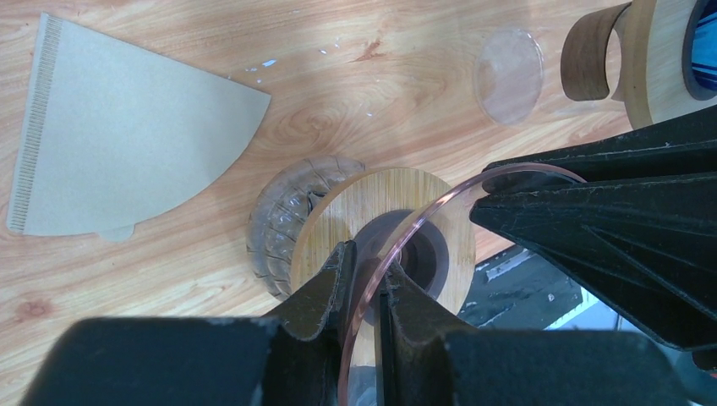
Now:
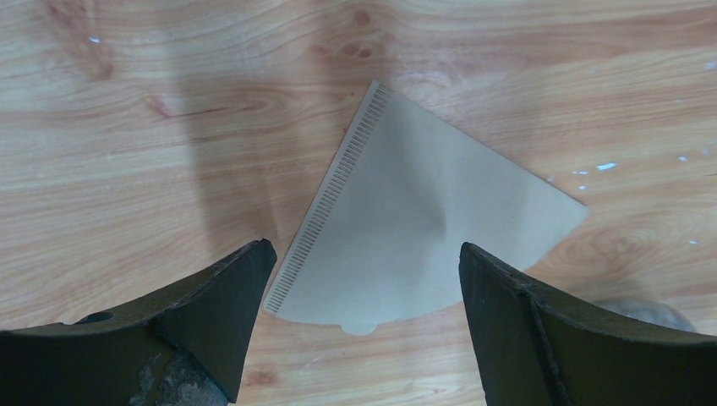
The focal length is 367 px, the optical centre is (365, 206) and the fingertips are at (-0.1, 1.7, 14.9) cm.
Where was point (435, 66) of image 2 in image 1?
[92, 0]
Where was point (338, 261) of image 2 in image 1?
[68, 168]
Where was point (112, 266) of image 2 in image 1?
out of view
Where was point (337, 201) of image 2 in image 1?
[47, 114]
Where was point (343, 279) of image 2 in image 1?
[80, 184]
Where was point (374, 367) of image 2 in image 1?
[151, 273]
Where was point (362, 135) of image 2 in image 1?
[49, 56]
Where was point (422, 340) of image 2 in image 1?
[186, 236]
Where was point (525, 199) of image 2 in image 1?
[214, 93]
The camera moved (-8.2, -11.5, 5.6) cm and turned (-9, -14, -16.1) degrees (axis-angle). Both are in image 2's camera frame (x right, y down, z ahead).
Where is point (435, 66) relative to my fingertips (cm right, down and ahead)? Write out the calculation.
Match in image 1: (92, 0)
Lens distortion: small
With the camera's turn undone = (92, 0) rotated by (9, 14, 16.1) degrees = (260, -108)
Disparity in x = 260 - 435 = -175 px
Pixels from centre = 260 - 365 = -105 px
Depth = (focal length × move right - pixels from centre × move ahead) / disparity = (367 × (-8.2) - (-105) × 5.6) / (-175) = (-3009.4 - (-588)) / (-175) = -2421.4 / (-175) = 13.8 cm
Right of the camera = (x - centre x) × depth / focal length = (435 - 365) × 13.8 / 367 = 2.6 cm
Down from the camera = (y - centre y) × depth / focal length = (66 - 206) × 13.8 / 367 = -5.3 cm
From the fingertips = (right, down, depth) - fingertips = (2.6, -5.3, 13.8) - (-0.1, 1.7, 14.9) = (2.7, -7.0, -1.1) cm
Between the fingers? no
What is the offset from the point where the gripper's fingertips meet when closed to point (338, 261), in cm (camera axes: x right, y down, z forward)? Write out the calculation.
Match in image 1: (68, 168)
Lens distortion: small
With the camera's turn undone = (68, 168) rotated by (9, 14, 16.1) degrees = (211, 56)
Disparity in y = 56 - 261 = -205 px
Pixels from centre = 56 - 206 = -150 px
Depth = (focal length × move down - pixels from centre × move ahead) / disparity = (367 × (-11.5) - (-150) × 5.6) / (-205) = (-4220.5 - (-840)) / (-205) = -3380.5 / (-205) = 16.5 cm
Right of the camera = (x - centre x) × depth / focal length = (338 - 365) × 16.5 / 367 = -1.2 cm
Down from the camera = (y - centre y) × depth / focal length = (261 - 206) × 16.5 / 367 = 2.5 cm
From the fingertips = (right, down, depth) - fingertips = (-1.2, 2.5, 16.5) - (-0.1, 1.7, 14.9) = (-1.1, 0.8, 1.6) cm
Between the fingers? maybe
